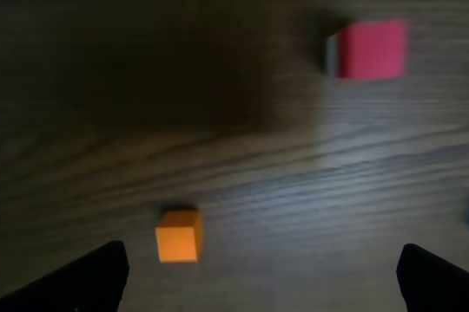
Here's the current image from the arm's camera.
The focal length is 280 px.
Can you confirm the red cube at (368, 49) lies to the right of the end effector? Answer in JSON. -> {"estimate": true}
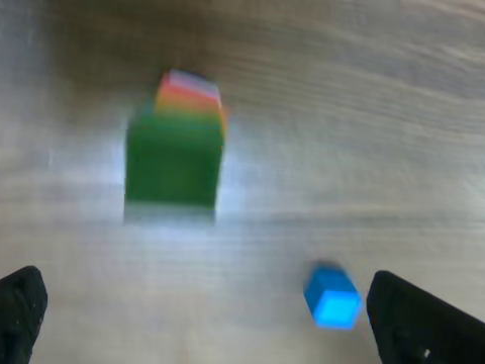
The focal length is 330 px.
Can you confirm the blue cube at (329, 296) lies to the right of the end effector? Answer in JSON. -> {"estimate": true}
